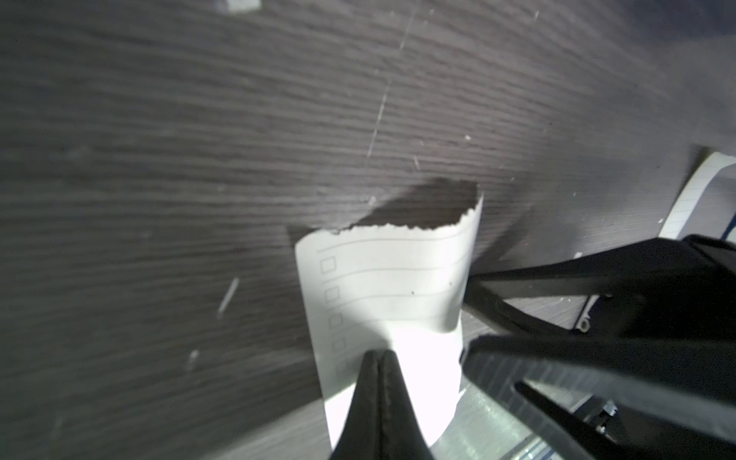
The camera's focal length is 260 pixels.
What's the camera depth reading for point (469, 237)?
Close to 95 millimeters.

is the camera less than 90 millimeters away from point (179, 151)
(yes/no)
yes

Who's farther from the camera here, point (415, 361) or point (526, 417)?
Point (415, 361) is farther.

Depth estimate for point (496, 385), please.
It's roughly 85 millimeters from the lens.

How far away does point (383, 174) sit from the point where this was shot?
The depth is 71 millimeters.

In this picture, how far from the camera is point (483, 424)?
It's about 178 millimeters away.

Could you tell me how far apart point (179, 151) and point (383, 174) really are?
roughly 45 millimeters

